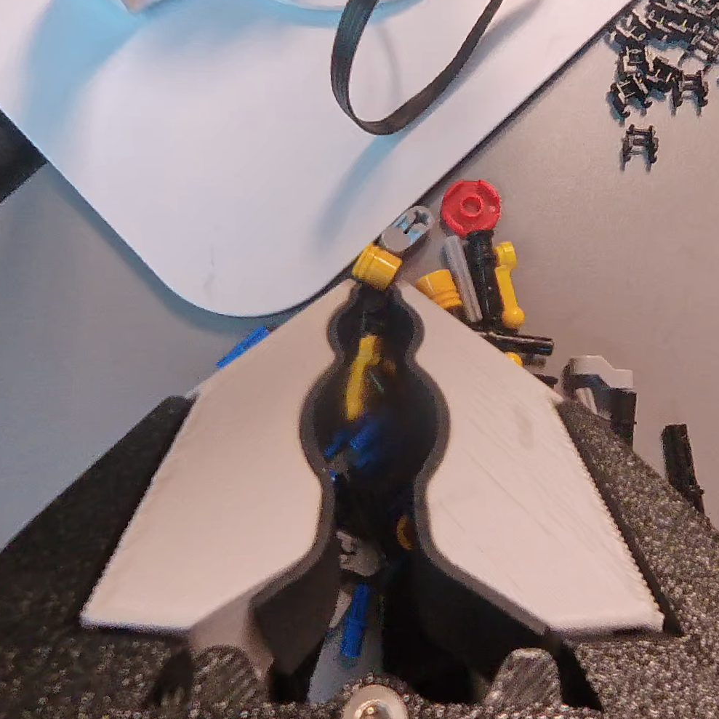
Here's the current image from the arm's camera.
Depth of point (131, 419) from the viewer? Tell me briefly.
Answer:
It's 15.5 cm away.
Compute the depth of point (661, 68) in camera coordinates. Tell me briefly.
Answer:
It's roughly 15.7 cm from the lens.
Point (573, 528) or point (5, 314), which one's closer? Tell me briefly.
Answer:
Closer: point (573, 528)
Is distance camera to point (223, 482) smaller than 10 cm? Return a boolean.
Answer:
True
